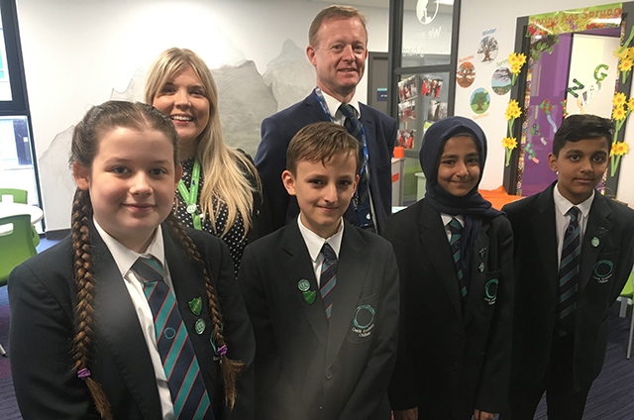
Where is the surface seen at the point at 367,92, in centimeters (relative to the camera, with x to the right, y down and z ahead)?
(79, -185, 717)

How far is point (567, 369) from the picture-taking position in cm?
172

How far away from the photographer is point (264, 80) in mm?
6574

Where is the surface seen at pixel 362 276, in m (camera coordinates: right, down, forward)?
(0.13, 0.20, 1.33)

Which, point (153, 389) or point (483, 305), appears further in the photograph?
point (483, 305)

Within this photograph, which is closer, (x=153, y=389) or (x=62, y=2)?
(x=153, y=389)

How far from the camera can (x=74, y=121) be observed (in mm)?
5355

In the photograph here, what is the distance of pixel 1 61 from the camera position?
5.16 m

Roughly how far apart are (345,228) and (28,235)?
266 centimetres

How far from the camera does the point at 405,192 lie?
5.79m

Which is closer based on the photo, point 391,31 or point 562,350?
point 562,350

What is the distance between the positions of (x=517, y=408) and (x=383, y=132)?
1.24 m

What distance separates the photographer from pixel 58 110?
5.23 m

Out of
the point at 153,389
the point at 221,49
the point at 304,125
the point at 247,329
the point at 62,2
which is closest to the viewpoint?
the point at 153,389

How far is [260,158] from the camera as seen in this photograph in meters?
1.71

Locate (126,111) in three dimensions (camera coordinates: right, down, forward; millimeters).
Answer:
(-417, -215, 995)

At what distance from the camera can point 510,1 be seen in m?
4.04

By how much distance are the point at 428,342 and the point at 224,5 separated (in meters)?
5.81

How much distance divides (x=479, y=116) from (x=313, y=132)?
11.4ft

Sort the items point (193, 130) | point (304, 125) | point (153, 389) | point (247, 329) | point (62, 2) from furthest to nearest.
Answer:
point (62, 2)
point (304, 125)
point (193, 130)
point (247, 329)
point (153, 389)

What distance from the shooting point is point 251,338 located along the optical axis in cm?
117

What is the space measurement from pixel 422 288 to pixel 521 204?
0.57 meters

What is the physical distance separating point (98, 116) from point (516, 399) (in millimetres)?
1782
